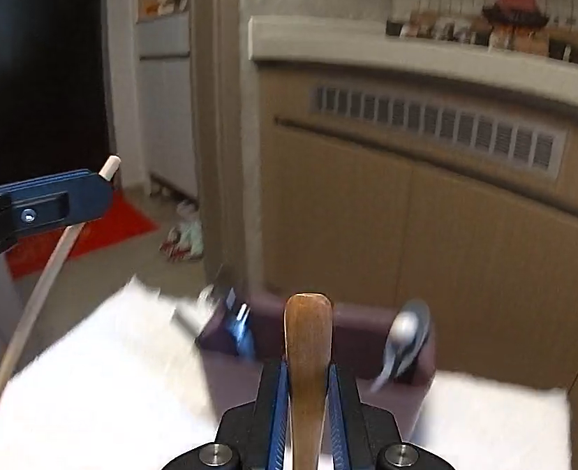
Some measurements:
Input: Is pixel [373, 230] at a shallower depth than pixel [37, 91]? (Y/N)
Output: Y
Input: Is pixel [378, 231] at a shallower depth than pixel [153, 69]? (Y/N)
Output: Y
Input: Is pixel [310, 16] at a shallower depth than pixel [379, 334]? (Y/N)
Output: N
Input: Estimate depth: pixel [310, 170]. Measure in centimetres. No need to be exact. Digits only.
Output: 106
Input: What is the direct line distance between pixel [310, 170] and pixel [378, 231]? Measure in centimetres. No need to be exact. Digits only.
Output: 24
